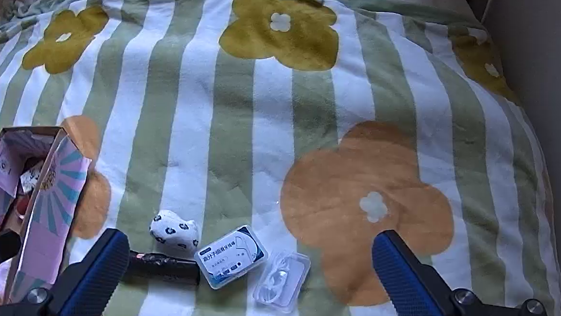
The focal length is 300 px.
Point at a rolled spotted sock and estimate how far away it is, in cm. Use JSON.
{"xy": [174, 231], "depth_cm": 38.2}
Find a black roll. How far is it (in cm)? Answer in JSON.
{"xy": [164, 267], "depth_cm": 36.6}
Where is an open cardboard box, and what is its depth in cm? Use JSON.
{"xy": [53, 206], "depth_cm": 36.0}
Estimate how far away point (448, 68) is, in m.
0.459
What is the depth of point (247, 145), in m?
0.470
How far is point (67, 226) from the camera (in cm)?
38.5
